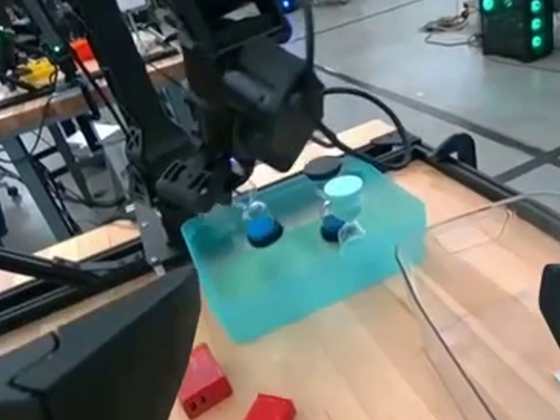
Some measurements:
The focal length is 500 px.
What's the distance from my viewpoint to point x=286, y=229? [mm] 696 millimetres.
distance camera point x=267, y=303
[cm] 51.7 centimetres.
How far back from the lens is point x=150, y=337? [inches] 3.4 inches.
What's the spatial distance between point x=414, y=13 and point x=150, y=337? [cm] 542.7 centimetres.
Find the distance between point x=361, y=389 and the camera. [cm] 44.2 centimetres.
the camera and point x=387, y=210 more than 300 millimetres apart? Yep.
